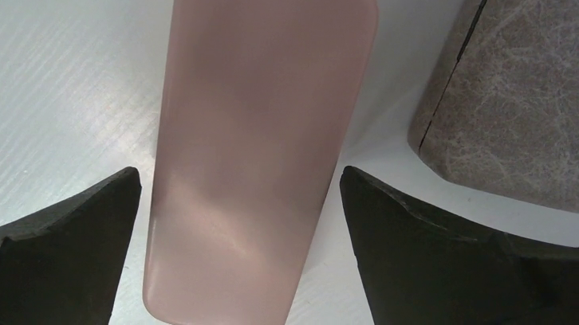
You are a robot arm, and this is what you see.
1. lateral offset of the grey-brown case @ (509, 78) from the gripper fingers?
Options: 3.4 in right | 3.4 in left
3.4 in right
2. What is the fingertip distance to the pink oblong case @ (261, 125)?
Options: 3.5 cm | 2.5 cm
3.5 cm
